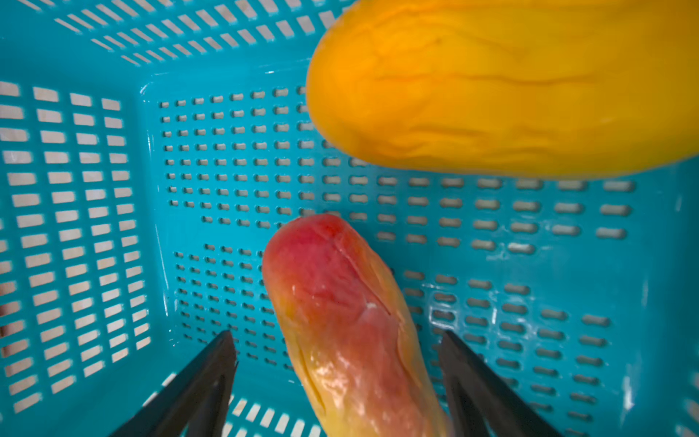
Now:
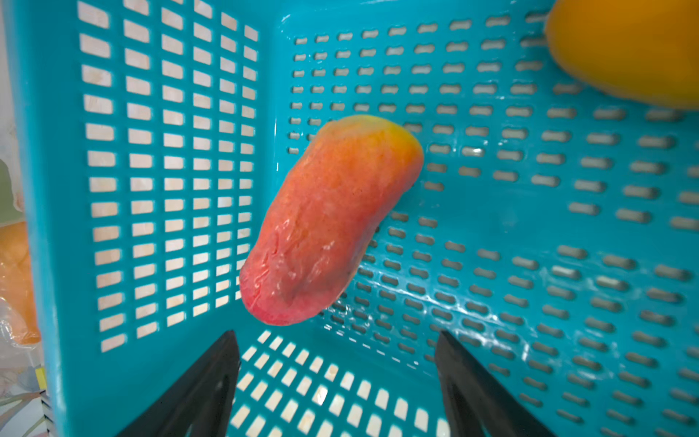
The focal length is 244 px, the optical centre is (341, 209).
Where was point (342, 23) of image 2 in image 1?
[193, 90]
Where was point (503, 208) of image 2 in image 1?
hidden
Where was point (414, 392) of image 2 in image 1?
[298, 407]
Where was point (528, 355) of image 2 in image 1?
hidden
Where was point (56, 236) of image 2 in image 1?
out of view
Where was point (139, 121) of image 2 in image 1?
out of view
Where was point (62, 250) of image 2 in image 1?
out of view
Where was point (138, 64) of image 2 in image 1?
out of view
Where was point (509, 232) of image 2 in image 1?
hidden
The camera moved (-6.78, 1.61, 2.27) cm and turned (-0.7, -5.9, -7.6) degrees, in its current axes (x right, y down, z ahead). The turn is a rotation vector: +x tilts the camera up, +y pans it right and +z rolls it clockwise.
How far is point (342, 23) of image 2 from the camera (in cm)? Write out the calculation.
In image 1: (193, 90)
Lens distortion: small, but non-square pixels can throw off triangulation
Depth by eye ≈ 14.0 cm
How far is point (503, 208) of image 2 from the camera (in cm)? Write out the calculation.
In image 1: hidden, so can't triangulate
Depth by eye ≈ 11.6 cm
